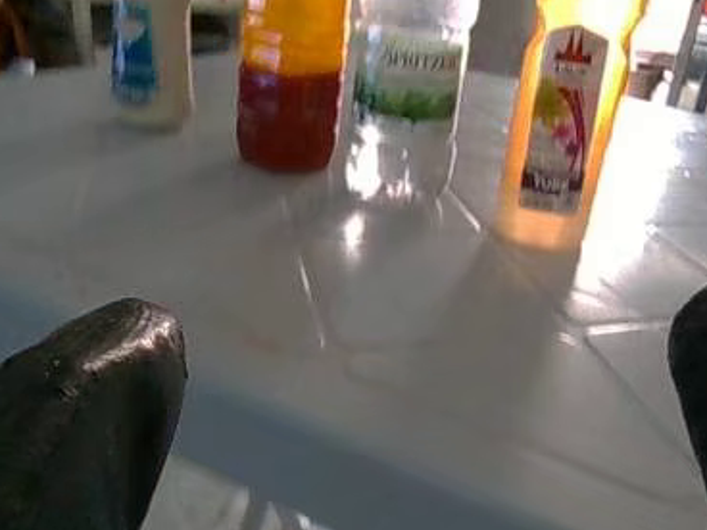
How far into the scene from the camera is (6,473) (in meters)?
0.062

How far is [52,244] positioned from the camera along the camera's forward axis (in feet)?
1.138

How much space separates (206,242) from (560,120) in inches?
7.10

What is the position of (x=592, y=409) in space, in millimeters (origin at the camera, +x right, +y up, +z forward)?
(82, -50, 265)

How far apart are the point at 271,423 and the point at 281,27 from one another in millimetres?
272

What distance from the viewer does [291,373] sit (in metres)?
0.269

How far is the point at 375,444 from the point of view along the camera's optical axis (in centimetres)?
23.7

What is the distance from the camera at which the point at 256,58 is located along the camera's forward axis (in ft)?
1.495

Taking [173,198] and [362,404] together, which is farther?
[173,198]

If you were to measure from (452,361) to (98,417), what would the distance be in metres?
0.222

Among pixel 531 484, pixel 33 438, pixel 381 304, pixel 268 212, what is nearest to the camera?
pixel 33 438

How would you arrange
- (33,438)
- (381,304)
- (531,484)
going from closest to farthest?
(33,438) < (531,484) < (381,304)

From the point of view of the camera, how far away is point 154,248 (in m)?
0.357

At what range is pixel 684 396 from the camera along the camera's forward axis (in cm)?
9.8

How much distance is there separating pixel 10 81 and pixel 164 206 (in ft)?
0.984

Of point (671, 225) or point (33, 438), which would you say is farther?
point (671, 225)

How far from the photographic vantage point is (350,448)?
0.234 metres

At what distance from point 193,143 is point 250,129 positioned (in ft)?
0.182

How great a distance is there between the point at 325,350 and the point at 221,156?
0.790 feet

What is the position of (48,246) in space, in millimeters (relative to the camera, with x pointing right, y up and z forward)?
(-133, 8, 345)

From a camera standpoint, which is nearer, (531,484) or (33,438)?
(33,438)

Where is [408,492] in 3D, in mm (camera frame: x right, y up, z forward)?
(16, -65, 221)

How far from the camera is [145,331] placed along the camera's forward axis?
94mm
